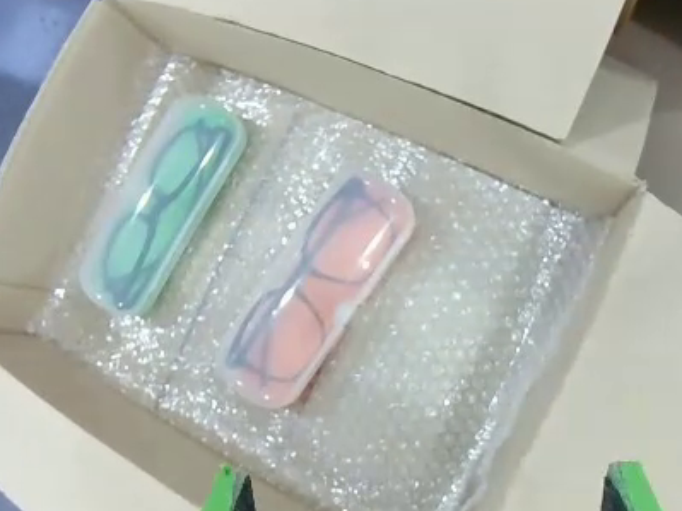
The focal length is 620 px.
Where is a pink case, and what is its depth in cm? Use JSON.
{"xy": [320, 291], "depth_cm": 40.9}
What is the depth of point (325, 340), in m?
0.41
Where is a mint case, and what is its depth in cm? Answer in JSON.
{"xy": [166, 207], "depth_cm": 42.4}
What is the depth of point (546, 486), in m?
0.29
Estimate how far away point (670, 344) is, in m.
0.29
